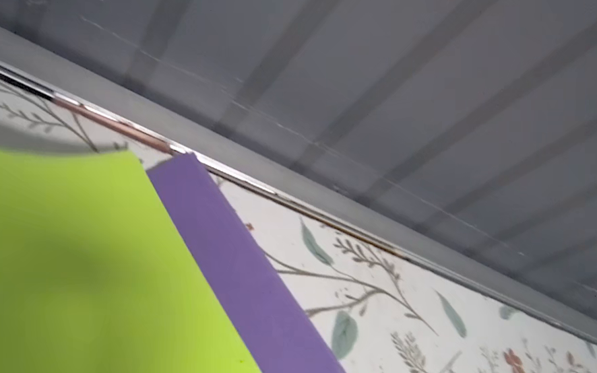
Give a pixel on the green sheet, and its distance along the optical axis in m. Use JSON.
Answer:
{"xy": [40, 352], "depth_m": 0.127}

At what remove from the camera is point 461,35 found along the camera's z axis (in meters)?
0.248

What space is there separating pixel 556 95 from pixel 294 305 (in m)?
0.174

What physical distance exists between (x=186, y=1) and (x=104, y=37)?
0.146 feet

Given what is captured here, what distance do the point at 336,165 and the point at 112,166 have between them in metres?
0.157

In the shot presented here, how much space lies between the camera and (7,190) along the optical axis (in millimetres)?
149

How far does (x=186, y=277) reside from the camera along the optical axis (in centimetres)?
18.1

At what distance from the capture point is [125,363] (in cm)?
14.5

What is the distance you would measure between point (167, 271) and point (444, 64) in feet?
0.556

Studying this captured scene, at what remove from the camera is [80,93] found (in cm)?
20.9

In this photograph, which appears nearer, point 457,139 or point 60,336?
point 60,336

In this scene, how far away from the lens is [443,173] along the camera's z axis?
12.63 inches

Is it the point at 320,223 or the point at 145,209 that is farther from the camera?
the point at 320,223

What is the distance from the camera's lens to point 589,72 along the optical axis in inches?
10.69

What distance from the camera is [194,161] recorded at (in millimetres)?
217

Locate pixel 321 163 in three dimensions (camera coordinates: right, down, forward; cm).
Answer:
(1.2, -1.1, 30.3)

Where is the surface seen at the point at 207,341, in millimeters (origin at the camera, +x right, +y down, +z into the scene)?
(-36, 58, 172)

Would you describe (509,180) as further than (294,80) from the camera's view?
Yes
